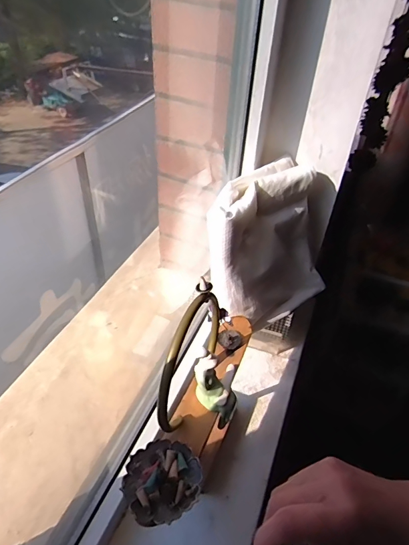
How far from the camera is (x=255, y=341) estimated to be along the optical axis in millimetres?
688

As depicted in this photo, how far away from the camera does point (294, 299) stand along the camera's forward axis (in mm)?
659

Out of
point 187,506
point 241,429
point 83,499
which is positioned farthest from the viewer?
point 241,429

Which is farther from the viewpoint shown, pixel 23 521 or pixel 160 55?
pixel 160 55

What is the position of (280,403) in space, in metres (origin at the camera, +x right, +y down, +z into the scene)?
(0.122, 0.208, 0.613)

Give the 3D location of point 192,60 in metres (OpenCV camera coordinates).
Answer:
(-0.018, -0.324, 0.584)

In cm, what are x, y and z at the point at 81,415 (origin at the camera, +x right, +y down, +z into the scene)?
(-18.7, 21.9, 61.4)

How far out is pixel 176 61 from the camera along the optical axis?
0.595m

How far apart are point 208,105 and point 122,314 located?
42.2 cm

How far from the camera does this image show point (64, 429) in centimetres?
60.1

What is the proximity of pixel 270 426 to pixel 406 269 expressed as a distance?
97.3 centimetres

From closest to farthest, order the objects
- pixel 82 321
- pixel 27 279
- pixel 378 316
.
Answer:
1. pixel 82 321
2. pixel 378 316
3. pixel 27 279

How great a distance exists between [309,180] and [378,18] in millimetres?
223

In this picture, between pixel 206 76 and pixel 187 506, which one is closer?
pixel 187 506

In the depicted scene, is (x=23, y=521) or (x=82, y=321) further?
(x=82, y=321)

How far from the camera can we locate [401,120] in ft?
4.327

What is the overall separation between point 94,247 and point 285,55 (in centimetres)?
134.0

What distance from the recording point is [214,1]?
0.520 meters

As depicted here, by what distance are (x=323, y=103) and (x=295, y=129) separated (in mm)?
57

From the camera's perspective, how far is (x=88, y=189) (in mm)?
1561

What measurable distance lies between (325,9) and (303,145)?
18.3cm

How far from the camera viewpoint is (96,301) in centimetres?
84.6

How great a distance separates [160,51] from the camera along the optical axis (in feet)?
1.922
